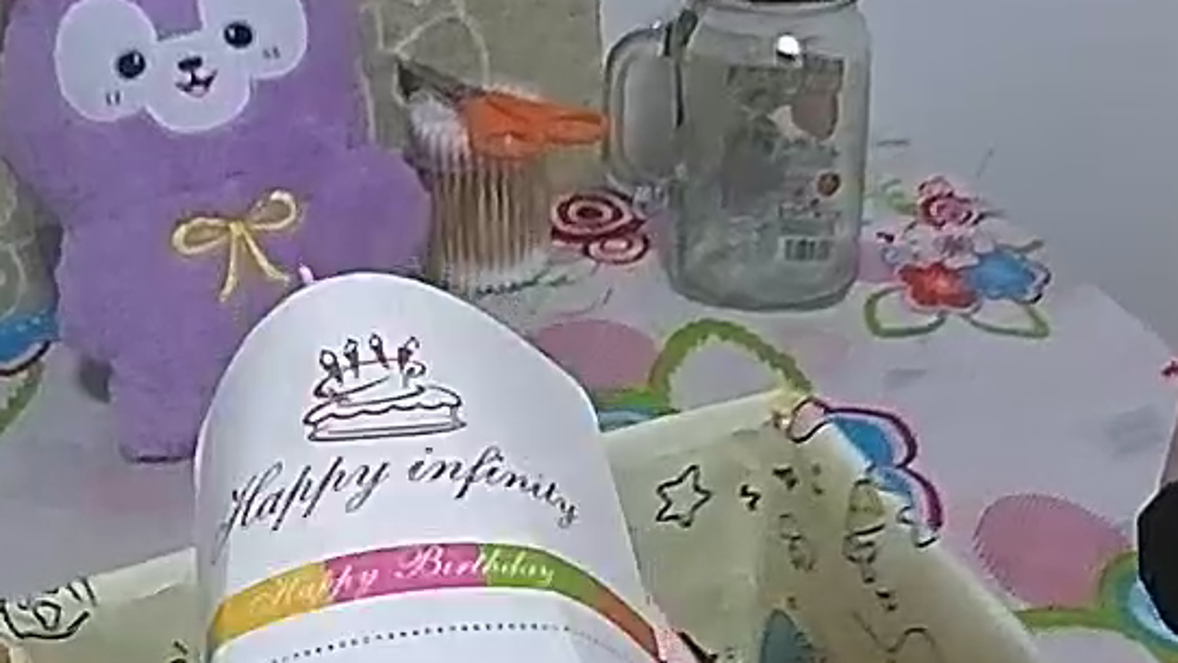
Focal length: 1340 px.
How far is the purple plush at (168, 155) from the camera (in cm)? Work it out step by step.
Real size: about 12.2 cm
Edge pixels: (41, 202), (360, 86)
Size in pixels = sqrt((360 - 41)^2 + (202 - 86)^2) = 339 px
Distance from the camera = focal length * real size / size in pixels = 1340 * 12.2 / 339 = 48.2 cm
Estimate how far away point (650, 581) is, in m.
0.316
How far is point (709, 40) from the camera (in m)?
0.467
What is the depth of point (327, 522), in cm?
12.0
